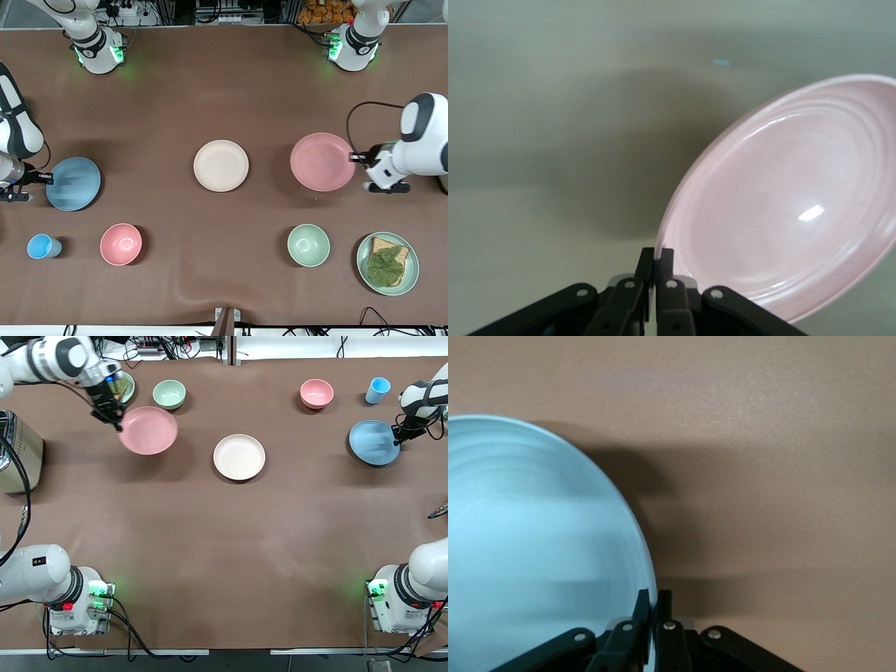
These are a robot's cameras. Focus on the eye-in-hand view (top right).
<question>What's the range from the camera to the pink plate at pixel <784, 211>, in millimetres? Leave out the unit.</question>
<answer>175</answer>
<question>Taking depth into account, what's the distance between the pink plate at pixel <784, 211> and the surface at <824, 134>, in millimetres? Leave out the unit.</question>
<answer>53</answer>
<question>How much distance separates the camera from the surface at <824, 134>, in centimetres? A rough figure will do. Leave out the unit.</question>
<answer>16</answer>
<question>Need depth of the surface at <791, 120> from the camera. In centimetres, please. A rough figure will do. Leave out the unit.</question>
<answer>15</answer>
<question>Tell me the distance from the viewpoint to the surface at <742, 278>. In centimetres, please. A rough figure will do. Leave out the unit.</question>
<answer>19</answer>
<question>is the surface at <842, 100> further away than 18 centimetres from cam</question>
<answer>Nope.</answer>
